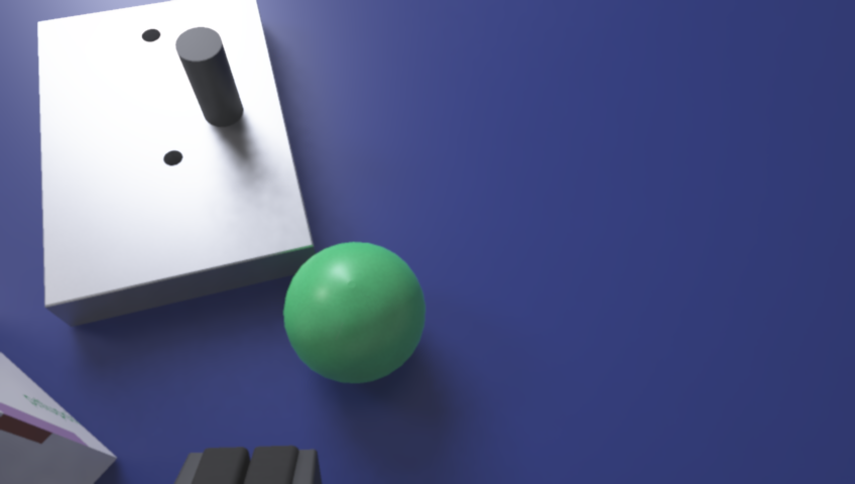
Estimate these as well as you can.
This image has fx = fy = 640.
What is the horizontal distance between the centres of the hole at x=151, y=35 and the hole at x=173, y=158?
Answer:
About 5.9 cm.
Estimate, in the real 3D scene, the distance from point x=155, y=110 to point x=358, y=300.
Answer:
About 11.5 cm.
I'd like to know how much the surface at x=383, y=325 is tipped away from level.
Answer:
About 38 degrees.
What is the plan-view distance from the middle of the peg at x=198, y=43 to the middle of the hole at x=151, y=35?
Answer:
About 4.8 cm.
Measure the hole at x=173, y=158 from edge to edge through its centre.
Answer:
About 0.7 cm.
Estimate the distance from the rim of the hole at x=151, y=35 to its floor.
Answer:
About 0.6 cm.
